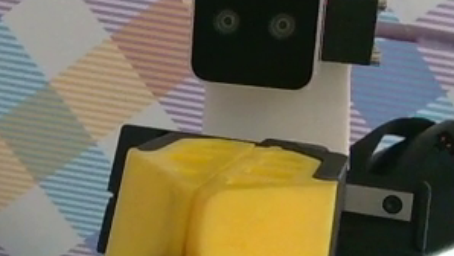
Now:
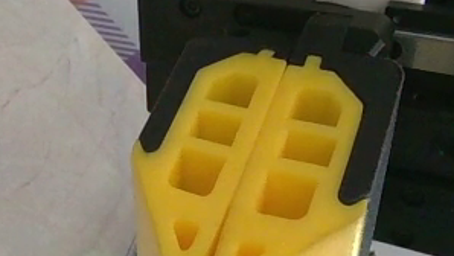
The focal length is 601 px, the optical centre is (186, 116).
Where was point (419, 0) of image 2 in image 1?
moved
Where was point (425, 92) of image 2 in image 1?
moved
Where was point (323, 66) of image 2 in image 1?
moved
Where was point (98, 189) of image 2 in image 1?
out of view
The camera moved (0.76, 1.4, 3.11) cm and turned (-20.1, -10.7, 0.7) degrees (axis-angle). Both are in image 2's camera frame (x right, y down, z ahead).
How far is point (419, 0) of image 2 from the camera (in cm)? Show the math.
In image 1: it moved, so can't triangulate
Depth by eye ≈ 16.1 cm
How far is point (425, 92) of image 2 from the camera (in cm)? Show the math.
In image 1: it moved, so can't triangulate
Depth by eye ≈ 16.3 cm
